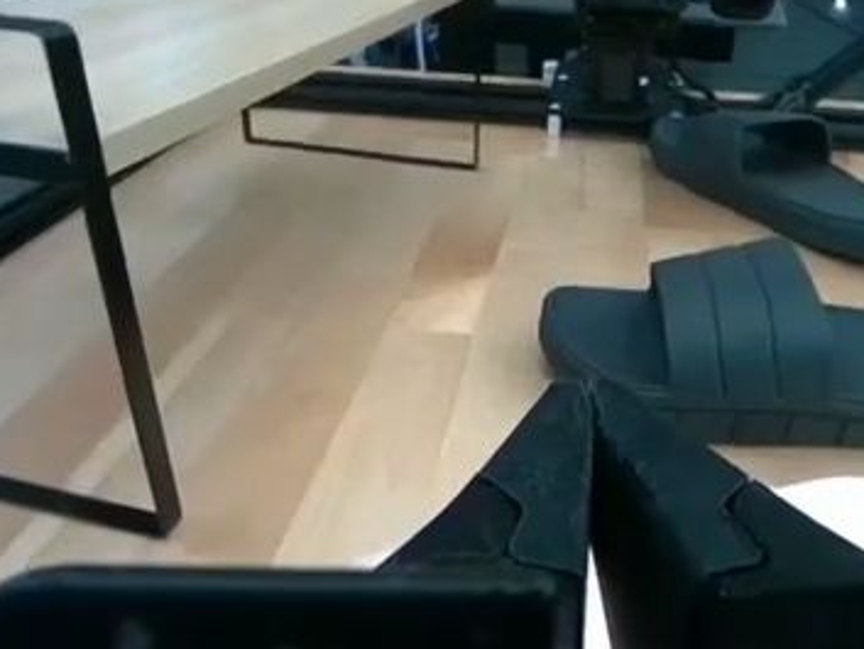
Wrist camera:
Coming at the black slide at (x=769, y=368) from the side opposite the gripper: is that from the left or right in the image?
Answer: Right.
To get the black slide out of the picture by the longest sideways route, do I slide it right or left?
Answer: Left.
